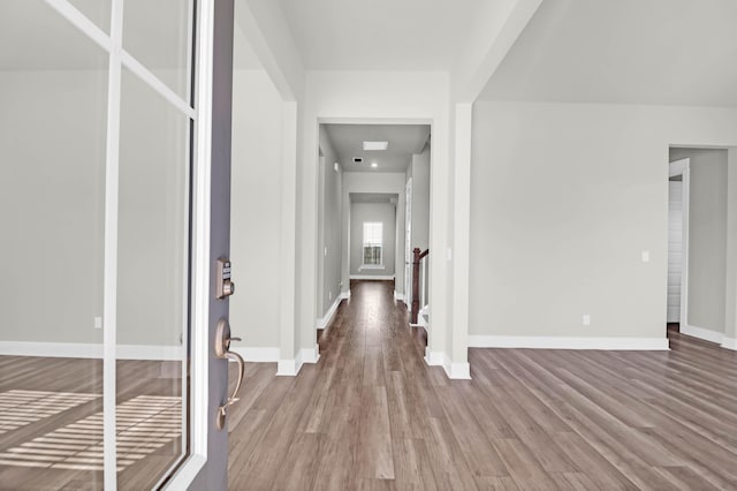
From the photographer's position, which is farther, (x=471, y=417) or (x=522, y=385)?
(x=522, y=385)

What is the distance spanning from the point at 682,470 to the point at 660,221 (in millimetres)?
3396

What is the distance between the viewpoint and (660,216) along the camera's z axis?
181 inches

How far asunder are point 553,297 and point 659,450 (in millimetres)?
2437

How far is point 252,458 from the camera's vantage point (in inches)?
83.1

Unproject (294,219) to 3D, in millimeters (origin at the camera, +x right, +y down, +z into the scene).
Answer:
(-663, -231, 3549)

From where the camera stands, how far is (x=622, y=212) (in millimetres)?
4594

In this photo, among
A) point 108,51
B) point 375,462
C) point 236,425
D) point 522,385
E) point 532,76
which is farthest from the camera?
point 532,76

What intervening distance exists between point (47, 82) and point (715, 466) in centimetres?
307

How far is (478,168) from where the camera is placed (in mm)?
4586

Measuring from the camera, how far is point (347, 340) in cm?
478

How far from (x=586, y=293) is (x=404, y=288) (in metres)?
4.14

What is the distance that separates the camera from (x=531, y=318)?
179 inches

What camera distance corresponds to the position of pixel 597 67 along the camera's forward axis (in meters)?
3.72

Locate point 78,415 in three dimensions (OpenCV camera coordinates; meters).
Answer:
(-0.44, 0.26, 0.60)

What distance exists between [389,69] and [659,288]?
12.8 ft

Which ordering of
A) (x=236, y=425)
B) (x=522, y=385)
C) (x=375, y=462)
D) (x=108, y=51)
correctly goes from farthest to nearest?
(x=522, y=385) > (x=236, y=425) > (x=375, y=462) > (x=108, y=51)

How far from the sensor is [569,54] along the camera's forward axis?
349 centimetres

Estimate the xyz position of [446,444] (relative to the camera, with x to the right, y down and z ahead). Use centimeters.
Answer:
(45, 114, 229)

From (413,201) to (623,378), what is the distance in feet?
13.8

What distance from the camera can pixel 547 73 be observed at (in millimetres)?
3850

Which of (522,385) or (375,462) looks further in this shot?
(522,385)

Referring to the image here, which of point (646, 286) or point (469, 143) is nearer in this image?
point (469, 143)
